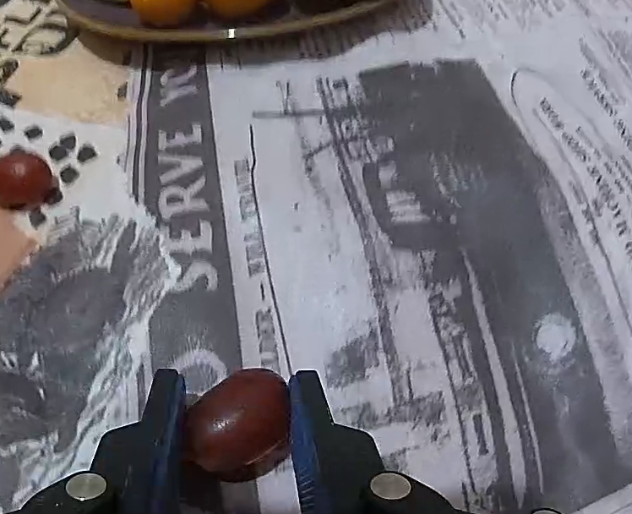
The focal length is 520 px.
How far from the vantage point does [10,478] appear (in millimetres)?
103

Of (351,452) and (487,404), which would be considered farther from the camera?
(487,404)

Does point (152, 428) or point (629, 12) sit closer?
point (152, 428)

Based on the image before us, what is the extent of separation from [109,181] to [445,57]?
0.140 m

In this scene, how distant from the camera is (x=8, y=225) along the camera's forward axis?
15.6 centimetres

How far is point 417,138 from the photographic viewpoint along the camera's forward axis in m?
0.178

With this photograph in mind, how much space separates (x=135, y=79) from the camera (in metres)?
0.196

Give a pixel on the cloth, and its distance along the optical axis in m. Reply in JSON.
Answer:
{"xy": [542, 210], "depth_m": 0.161}

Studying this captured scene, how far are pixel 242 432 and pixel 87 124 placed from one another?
0.445 ft

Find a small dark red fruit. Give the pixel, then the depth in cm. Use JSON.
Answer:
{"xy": [238, 427], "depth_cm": 10.9}

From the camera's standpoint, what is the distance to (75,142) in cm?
17.7

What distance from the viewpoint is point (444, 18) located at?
21.3 cm

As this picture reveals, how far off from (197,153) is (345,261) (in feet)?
0.203

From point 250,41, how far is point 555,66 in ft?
0.425

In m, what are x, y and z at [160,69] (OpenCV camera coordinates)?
(-0.062, -0.078, 0.199)

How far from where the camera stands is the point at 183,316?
13.9 cm

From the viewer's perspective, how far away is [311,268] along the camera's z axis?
150mm

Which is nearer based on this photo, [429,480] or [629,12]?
[429,480]

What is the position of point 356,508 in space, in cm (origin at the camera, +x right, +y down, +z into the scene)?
(0.7, 3.9, 7.6)
